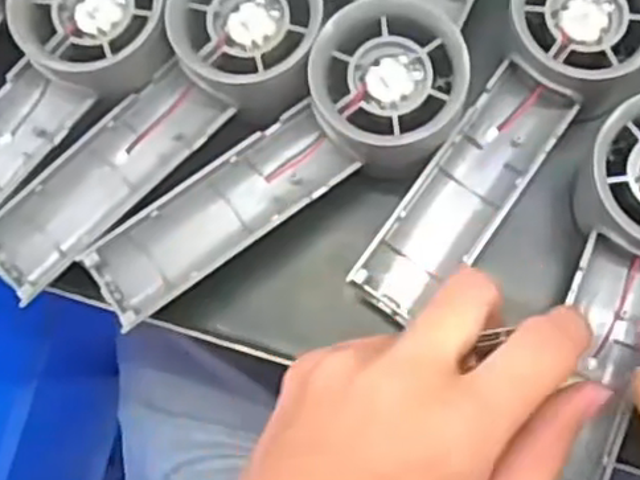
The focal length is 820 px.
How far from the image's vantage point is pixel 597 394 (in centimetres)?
26.0

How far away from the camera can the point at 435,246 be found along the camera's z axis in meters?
0.315

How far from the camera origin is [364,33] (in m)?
0.300

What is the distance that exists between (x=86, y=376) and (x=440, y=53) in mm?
437

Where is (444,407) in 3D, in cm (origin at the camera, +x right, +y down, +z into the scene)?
(3.4, 4.4, 22.1)

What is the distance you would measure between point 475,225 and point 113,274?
13.8 centimetres

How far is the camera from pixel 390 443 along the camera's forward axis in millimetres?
222

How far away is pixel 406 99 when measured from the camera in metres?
0.299

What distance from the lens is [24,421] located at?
0.600 m

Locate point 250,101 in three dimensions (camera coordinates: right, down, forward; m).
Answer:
(-0.025, -0.054, 0.317)

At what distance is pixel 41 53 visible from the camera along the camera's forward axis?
1.026 ft

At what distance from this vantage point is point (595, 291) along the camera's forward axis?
0.980ft

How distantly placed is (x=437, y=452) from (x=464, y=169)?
0.129 meters

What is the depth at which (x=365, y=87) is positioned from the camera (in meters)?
0.301

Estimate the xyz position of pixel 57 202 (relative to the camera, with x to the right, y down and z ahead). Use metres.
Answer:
(-0.099, -0.016, 0.331)

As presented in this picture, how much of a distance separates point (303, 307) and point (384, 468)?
0.468ft
